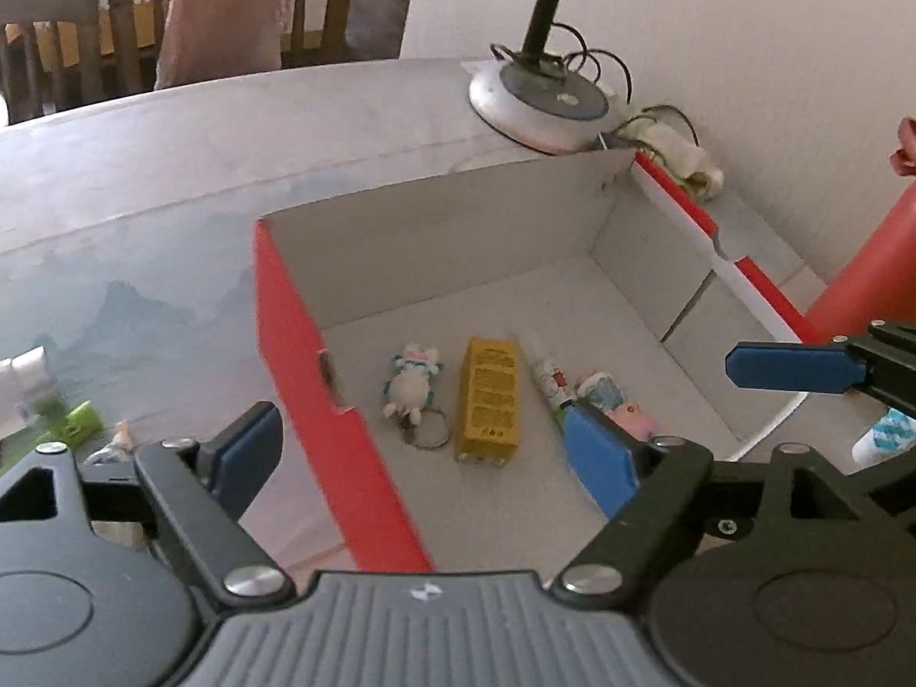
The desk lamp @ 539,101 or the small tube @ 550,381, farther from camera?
the desk lamp
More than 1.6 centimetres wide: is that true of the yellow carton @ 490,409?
yes
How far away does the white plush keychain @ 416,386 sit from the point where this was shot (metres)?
0.33 metres
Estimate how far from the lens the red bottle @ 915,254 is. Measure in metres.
0.33 metres
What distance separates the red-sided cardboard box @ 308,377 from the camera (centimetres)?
25 centimetres
